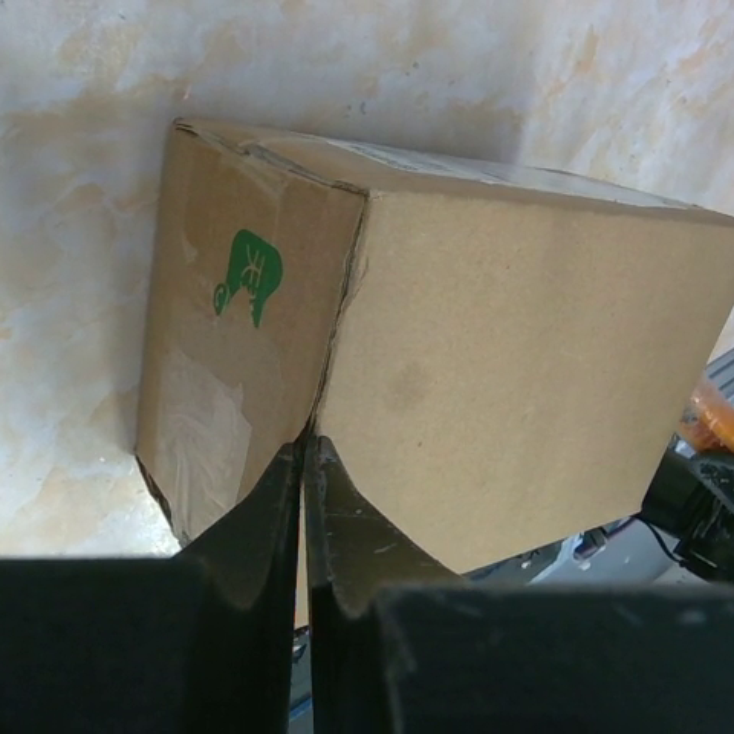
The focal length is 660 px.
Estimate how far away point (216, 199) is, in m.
0.17
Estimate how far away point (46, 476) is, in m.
0.22
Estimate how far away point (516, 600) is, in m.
0.03
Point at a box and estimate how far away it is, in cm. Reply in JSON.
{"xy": [454, 306], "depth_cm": 15.0}
